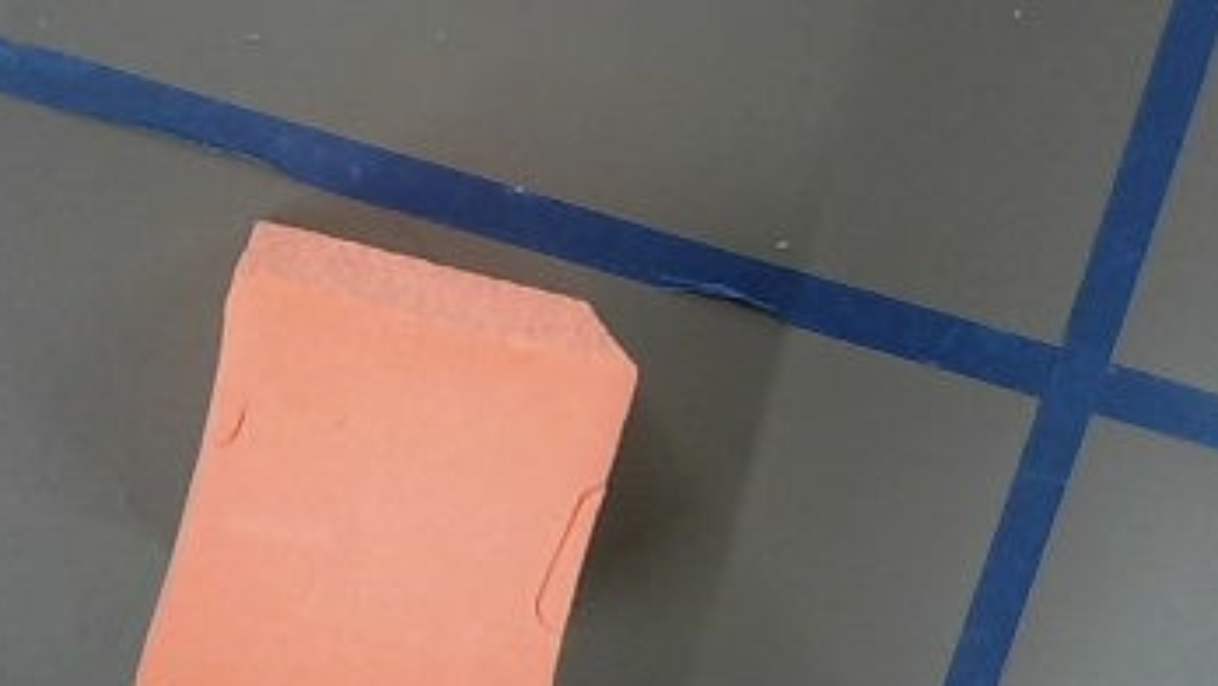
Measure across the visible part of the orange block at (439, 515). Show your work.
True size ≈ 5.5 cm
Edges: (200, 455), (583, 551)
Size in the image = √((583 − 200)² + (551 − 455)²) = 395 px
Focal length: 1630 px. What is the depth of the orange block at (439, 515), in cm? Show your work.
Distance from the camera = focal length × true size ÷ size in the image = 1630 × 5.5 ÷ 395 = 22.7 cm
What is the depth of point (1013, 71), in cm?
28.1
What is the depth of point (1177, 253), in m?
0.288
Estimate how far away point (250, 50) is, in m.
0.273
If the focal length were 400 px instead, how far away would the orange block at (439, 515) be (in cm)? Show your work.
Distance from the camera = focal length × true size ÷ size in the image = 400 × 5.5 ÷ 395 = 5.6 cm
